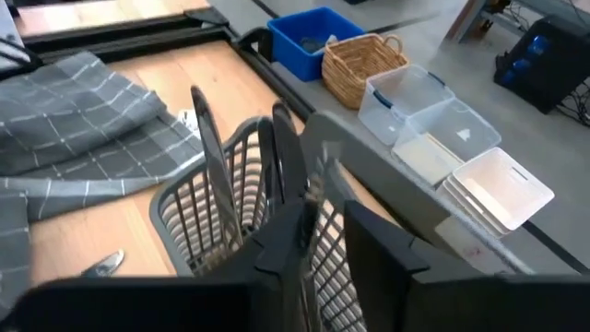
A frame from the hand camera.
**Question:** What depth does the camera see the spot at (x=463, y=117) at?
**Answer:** 1.631 m

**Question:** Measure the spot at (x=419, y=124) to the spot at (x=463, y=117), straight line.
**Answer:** 0.259 m

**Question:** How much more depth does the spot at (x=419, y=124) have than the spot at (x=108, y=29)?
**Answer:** 1.122 m

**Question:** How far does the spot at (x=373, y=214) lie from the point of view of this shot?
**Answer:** 0.090 m

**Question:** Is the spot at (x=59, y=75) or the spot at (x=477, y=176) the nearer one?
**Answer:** the spot at (x=59, y=75)

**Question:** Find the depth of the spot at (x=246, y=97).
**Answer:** 0.457 m

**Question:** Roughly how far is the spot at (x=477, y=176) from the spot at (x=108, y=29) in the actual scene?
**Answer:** 1.462 m

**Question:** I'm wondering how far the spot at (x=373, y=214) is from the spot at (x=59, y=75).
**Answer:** 0.437 m

